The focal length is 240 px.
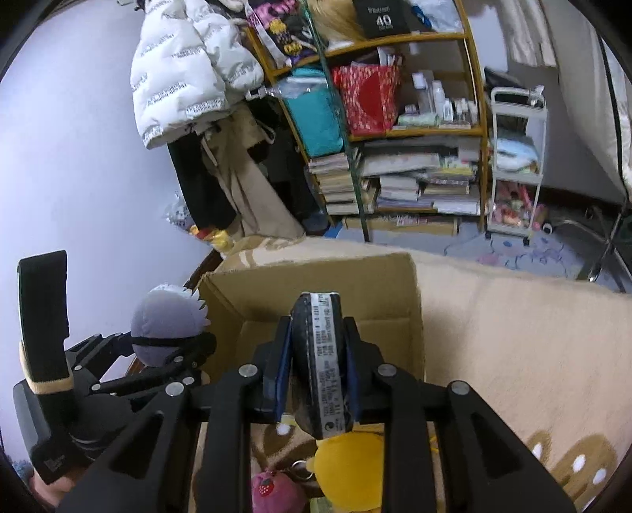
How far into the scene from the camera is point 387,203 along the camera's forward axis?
946mm

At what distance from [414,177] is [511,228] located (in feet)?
1.479

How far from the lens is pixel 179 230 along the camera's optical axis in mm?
1093

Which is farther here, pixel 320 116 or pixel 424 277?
pixel 320 116

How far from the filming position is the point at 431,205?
86.3 cm

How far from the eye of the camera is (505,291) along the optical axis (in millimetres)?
254

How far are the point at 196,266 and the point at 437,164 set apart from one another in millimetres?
1245

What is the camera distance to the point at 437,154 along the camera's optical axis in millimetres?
756

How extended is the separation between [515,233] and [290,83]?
3.306 feet

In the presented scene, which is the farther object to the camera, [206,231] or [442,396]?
[206,231]

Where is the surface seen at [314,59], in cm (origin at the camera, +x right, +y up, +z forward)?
(-0.3, 66.3, 59.3)

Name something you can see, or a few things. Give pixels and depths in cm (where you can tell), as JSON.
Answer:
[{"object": "black box", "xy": [381, 17]}, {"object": "dark plastic packet", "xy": [318, 362], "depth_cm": 8.8}]

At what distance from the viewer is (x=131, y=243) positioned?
89.1cm

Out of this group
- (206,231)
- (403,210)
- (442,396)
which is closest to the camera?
(442,396)

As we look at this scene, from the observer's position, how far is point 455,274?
11.97 inches

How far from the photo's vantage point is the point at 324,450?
168 mm

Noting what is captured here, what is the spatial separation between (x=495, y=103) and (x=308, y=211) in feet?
3.206

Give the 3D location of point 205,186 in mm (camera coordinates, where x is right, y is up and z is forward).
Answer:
(-440, 305, 874)
